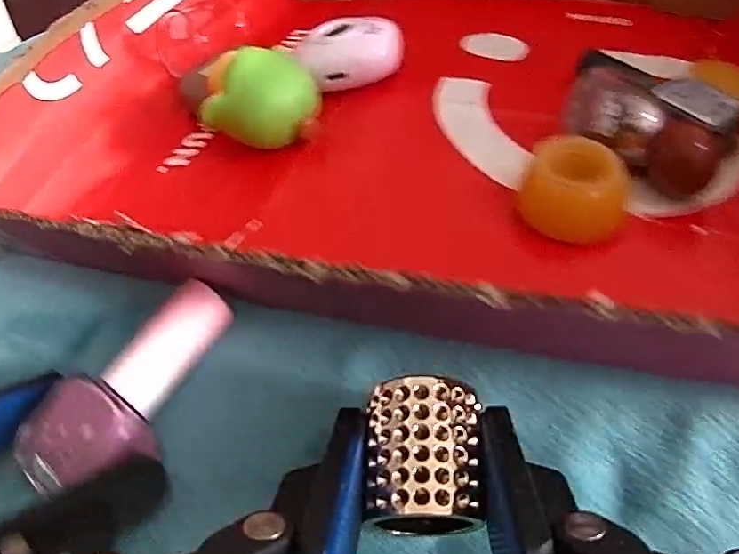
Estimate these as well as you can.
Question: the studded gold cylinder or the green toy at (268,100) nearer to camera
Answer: Pretty sure it's the studded gold cylinder.

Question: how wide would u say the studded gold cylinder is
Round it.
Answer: It's about 1 inch across.

